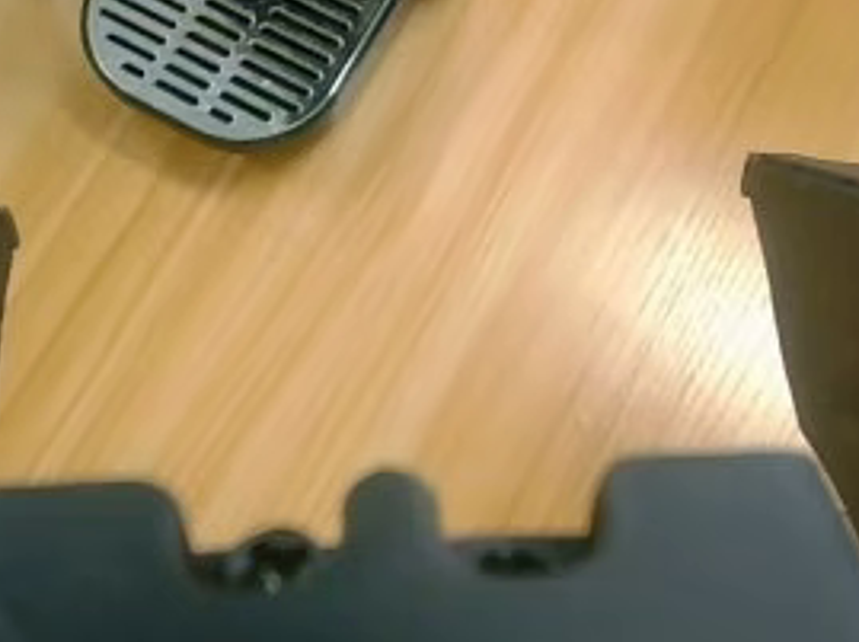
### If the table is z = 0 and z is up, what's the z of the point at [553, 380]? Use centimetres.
approx. 0.0 cm

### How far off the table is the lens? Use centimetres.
approx. 27.6 cm

